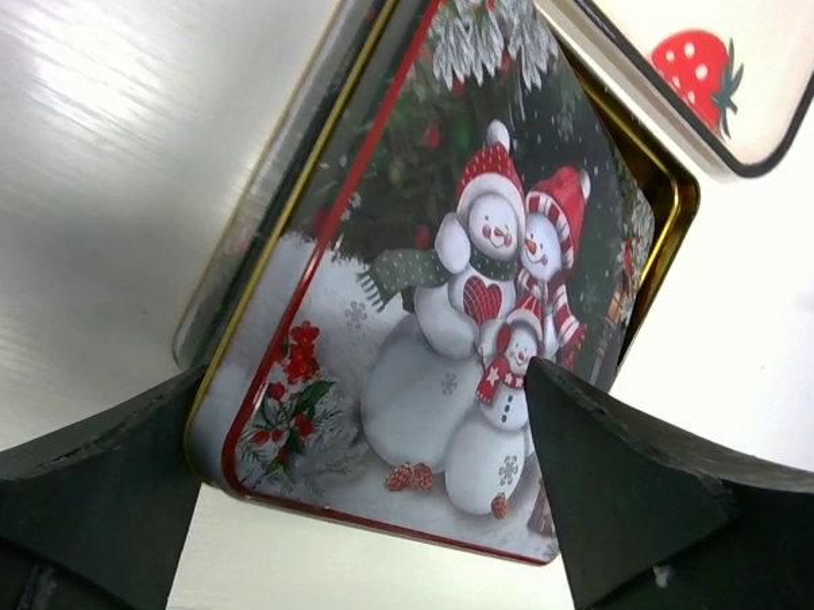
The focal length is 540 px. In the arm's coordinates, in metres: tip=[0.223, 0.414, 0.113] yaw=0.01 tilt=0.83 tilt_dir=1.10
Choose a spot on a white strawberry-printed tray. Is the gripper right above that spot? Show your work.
White strawberry-printed tray: at (726, 49)
Where the gripper would land: (372, 375)
Offset right in the image ≈ 0.262 m
Offset up in the image ≈ 0.137 m
Image right, in the arm's axes = (cos(yaw), sin(yaw)) = (cos(0.01), sin(0.01)) = (1.000, 0.010)
Image up, in the arm's axes = (-sin(yaw), cos(yaw)) = (-0.010, 1.000)
Move = offset right * image right + offset up * image up = 0.262 * (1.000, 0.010) + 0.137 * (-0.010, 1.000) = (0.261, 0.140) m
Goal = tip + move = (0.223, 0.414) + (0.261, 0.140) = (0.484, 0.554) m
Length of the move = sqrt(0.261^2 + 0.140^2) = 0.296 m
Lined up (within 0.02 m)? 0.296 >= 0.02, so no
